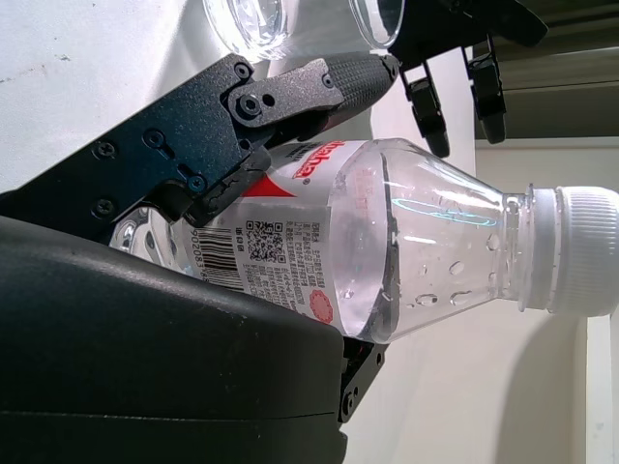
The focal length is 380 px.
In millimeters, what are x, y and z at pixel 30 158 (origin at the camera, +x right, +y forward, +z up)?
(-104, 136, 27)

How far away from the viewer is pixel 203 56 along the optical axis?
195 millimetres

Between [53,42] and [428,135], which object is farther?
[428,135]

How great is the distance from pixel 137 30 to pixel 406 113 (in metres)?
0.378

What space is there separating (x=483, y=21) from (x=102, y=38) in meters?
0.228

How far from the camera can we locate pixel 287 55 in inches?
8.47

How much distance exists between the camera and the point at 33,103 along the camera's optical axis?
0.444 ft

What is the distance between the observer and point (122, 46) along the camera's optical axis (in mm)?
159

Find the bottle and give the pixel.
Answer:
(407, 250)

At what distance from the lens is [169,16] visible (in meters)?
0.176

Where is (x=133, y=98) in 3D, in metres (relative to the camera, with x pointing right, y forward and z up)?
(-0.081, 0.167, 0.060)

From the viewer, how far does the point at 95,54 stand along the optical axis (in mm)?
150

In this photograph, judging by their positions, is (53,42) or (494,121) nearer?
(53,42)

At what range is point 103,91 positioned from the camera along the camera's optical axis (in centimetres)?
15.5

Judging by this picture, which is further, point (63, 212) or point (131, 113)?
point (131, 113)

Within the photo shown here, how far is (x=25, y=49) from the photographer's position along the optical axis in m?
0.131

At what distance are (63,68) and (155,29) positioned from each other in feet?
0.155
